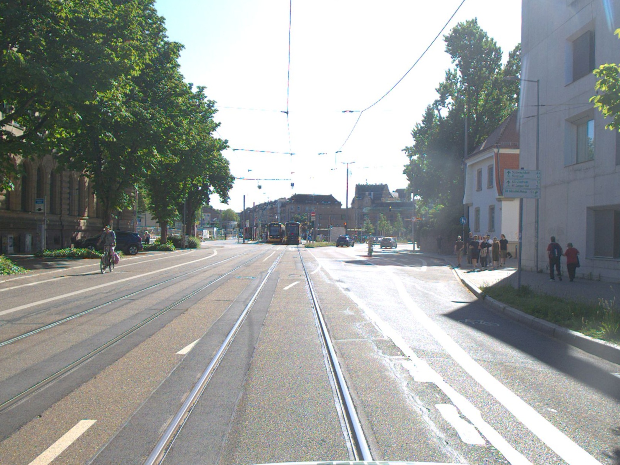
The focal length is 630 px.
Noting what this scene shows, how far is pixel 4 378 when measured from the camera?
6.69 m

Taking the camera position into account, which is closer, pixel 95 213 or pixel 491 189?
pixel 491 189

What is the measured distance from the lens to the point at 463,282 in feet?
80.5

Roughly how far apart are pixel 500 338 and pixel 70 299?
975 centimetres

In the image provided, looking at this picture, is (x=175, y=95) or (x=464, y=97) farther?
(x=464, y=97)

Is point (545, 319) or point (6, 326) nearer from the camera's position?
point (6, 326)

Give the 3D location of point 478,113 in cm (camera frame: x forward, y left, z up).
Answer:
(6712, -1830, 1229)

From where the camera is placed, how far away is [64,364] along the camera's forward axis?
292 inches

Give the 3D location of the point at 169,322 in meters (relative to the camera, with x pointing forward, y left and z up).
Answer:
(10.99, 2.43, -1.49)

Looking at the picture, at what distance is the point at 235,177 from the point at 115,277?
4391cm

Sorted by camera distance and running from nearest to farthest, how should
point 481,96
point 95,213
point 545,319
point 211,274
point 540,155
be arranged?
point 545,319 < point 211,274 < point 540,155 < point 95,213 < point 481,96

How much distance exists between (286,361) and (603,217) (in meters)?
19.6

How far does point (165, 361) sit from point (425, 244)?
6320 cm

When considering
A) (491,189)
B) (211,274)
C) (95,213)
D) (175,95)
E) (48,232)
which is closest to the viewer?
(211,274)

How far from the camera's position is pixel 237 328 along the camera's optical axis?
10398 mm

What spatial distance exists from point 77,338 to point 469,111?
64455 millimetres

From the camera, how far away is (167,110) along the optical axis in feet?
116

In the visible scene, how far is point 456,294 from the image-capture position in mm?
18671

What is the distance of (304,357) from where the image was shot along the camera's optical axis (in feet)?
26.2

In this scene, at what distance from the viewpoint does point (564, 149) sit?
2632 cm

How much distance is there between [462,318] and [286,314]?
349 cm

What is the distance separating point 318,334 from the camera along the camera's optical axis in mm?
9797

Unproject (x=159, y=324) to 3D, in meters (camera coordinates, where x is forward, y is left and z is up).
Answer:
(10.64, 2.52, -1.48)
